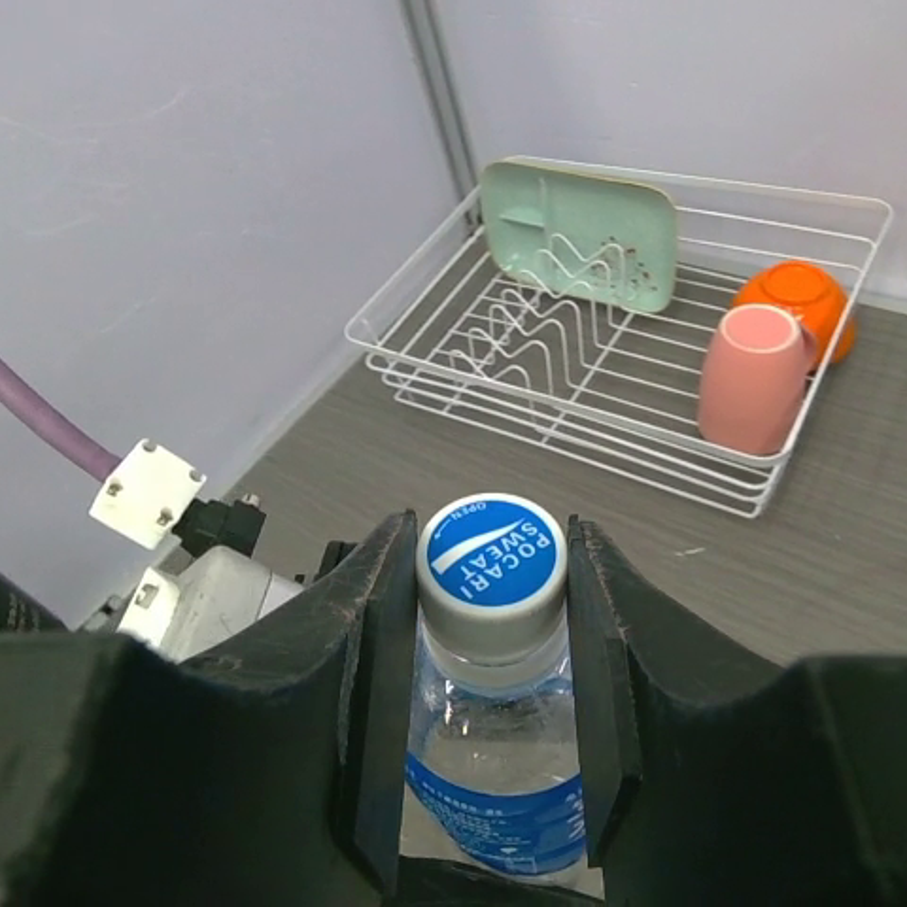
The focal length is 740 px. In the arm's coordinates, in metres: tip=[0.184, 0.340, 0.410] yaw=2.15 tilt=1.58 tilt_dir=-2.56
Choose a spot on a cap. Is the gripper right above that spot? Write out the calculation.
Cap: at (492, 548)
Spot straight below the gripper: (495, 541)
Gap right in the picture ≈ 0.002 m
Gap up in the picture ≈ -0.008 m
Picture right, in the arm's axes = (cos(yaw), sin(yaw)) = (cos(2.15), sin(2.15)) = (-0.547, 0.837)
Picture up, in the arm's axes = (-sin(yaw), cos(yaw)) = (-0.837, -0.547)
Move = gap right × picture right + gap up × picture up = 0.002 × (-0.547, 0.837) + (-0.008) × (-0.837, -0.547) = (0.006, 0.006) m
Target = tip + move = (0.184, 0.340) + (0.006, 0.006) = (0.190, 0.346) m
Distance to move = √(0.006² + 0.006²) = 0.008 m
Lined up (within 0.02 m)? 0.008 < 0.02, so yes
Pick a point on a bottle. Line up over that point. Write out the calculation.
Bottle: at (492, 760)
Spot straight below the gripper: (495, 541)
Gap right in the picture ≈ -0.011 m
Gap up in the picture ≈ -0.028 m
Picture right, in the arm's axes = (cos(yaw), sin(yaw)) = (cos(2.15), sin(2.15)) = (-0.547, 0.837)
Picture up, in the arm's axes = (-sin(yaw), cos(yaw)) = (-0.837, -0.547)
Move = gap right × picture right + gap up × picture up = -0.011 × (-0.547, 0.837) + (-0.028) × (-0.837, -0.547) = (0.029, 0.006) m
Target = tip + move = (0.184, 0.340) + (0.029, 0.006) = (0.213, 0.346) m
Distance to move = √(0.029² + 0.006²) = 0.030 m
Lined up already (within 0.02 m)? 0.030 ≥ 0.02, so no
